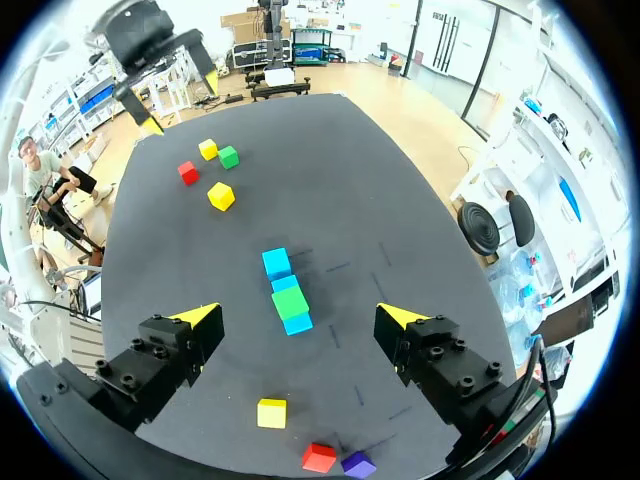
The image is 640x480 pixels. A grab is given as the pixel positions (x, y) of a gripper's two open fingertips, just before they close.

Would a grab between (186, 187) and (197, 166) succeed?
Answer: Yes

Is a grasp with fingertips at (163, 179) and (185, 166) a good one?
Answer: No

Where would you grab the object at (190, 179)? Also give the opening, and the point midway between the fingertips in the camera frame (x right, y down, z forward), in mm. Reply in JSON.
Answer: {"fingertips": [[179, 182], [200, 169]], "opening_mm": 50, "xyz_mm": [-228, -111, 361]}

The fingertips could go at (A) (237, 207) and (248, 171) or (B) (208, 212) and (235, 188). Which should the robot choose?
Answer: B

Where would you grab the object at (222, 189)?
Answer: [[212, 211], [232, 189]]

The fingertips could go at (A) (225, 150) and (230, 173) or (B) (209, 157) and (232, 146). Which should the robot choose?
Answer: A

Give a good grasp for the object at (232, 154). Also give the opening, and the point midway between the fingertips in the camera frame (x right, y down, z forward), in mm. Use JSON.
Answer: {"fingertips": [[217, 166], [240, 154]], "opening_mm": 53, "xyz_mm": [-152, -142, 382]}

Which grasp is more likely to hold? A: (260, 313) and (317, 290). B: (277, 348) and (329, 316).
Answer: A

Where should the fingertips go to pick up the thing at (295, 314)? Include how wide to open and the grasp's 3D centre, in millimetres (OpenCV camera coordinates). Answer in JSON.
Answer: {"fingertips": [[270, 315], [312, 299]], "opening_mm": 51, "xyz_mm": [-16, 86, 230]}

